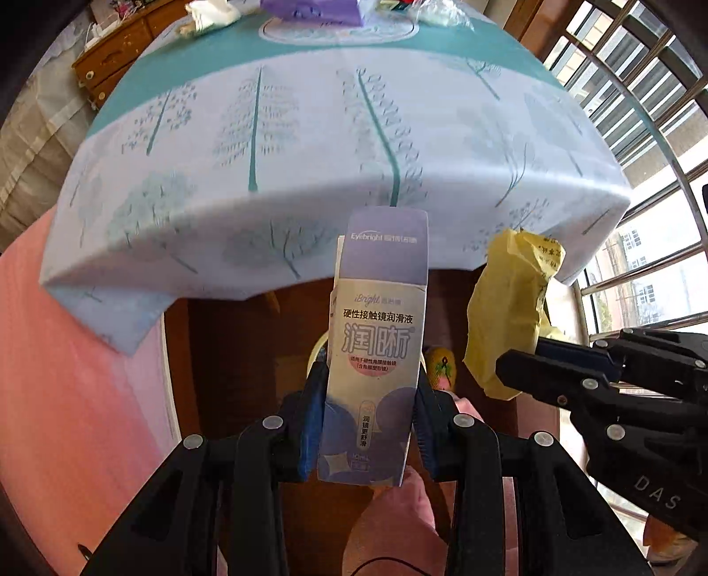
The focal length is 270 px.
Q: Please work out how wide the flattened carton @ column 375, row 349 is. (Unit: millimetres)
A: 36 mm
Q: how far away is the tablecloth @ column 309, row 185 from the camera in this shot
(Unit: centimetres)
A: 14.6 cm
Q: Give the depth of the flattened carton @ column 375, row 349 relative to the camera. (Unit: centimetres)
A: 10.1 cm
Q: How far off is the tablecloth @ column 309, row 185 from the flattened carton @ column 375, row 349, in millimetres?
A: 103 mm
